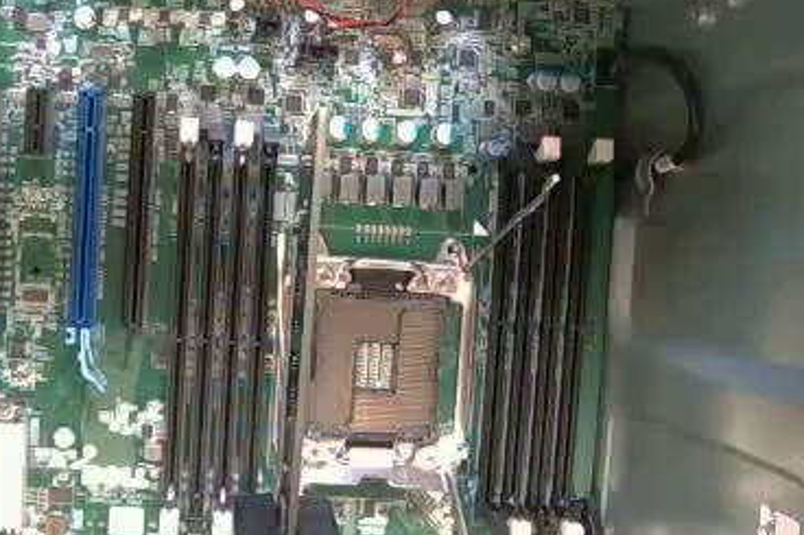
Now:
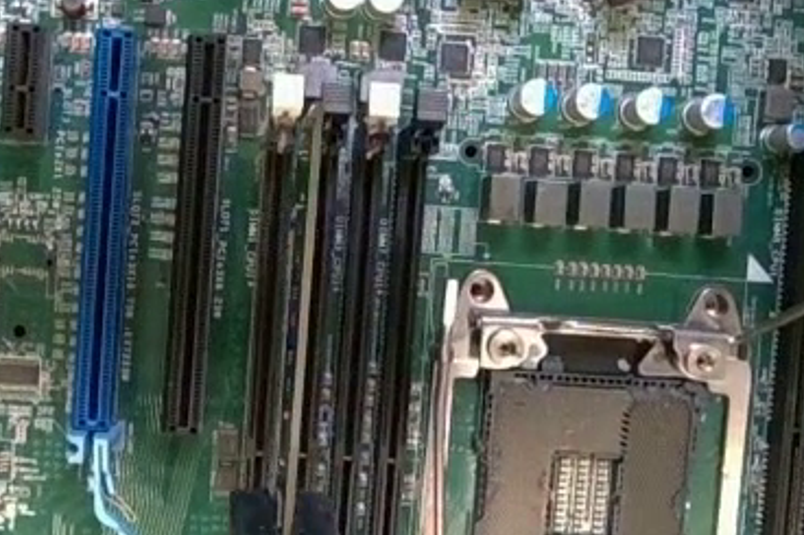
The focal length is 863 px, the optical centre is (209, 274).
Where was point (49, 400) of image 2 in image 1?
[54, 311]
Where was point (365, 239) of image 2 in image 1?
[239, 212]
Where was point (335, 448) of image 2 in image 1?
[225, 338]
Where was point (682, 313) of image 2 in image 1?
[433, 255]
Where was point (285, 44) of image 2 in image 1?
[192, 97]
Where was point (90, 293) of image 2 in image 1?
[78, 247]
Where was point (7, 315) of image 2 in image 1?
[28, 260]
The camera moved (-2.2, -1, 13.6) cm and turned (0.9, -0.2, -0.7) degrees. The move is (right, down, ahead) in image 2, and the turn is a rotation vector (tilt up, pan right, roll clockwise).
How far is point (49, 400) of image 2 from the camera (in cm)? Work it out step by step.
Same point in image 1: (54, 311)
Lens distortion: small
Without the rotation = (54, 311) rotated by (-0.9, 0.2, 0.7) degrees = (56, 323)
Disparity in y = 323 - 400 = -77 px
Pixels from centre = 323 - 274 = 49 px
Depth = (focal length * move down - pixels from centre * move ahead) / disparity = (863 * (-1) - 49 * 13.6) / (-77) = (-863 - 666.4) / (-77) = -1529.4 / (-77) = 19.9 cm
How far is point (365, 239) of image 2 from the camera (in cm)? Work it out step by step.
Same point in image 1: (239, 212)
Lens distortion: small
Without the rotation = (239, 212) rotated by (-0.9, 0.2, 0.7) degrees = (243, 226)
Disparity in x = 243 - 365 = -122 px
Pixels from centre = 243 - 209 = 34 px
Depth = (focal length * move right - pixels from centre * move ahead) / disparity = (863 * (-2.2) - 34 * 13.6) / (-122) = (-1898.6 - 462.4) / (-122) = -2361 / (-122) = 19.4 cm
